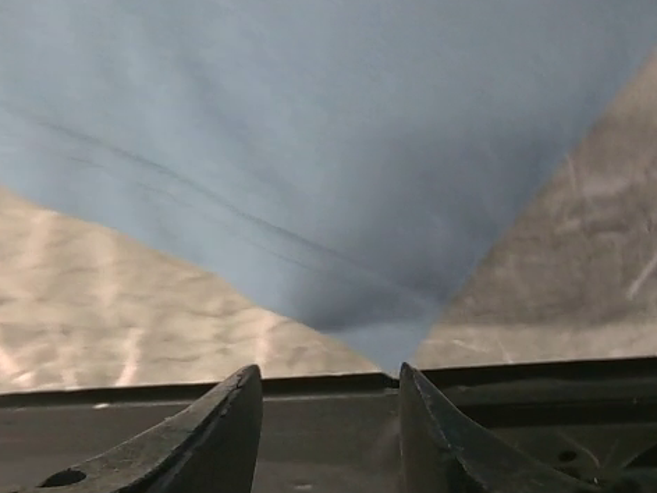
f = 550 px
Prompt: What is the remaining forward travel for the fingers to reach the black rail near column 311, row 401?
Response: Roughly 17 mm.

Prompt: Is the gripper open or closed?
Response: Open

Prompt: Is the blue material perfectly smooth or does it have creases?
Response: It has creases

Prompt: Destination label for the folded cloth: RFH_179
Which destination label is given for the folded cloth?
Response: The folded cloth's destination label is RFH_179.

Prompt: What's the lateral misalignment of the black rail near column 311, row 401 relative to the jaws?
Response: Left: 8 mm.

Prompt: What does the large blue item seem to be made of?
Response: Fabric or cloth

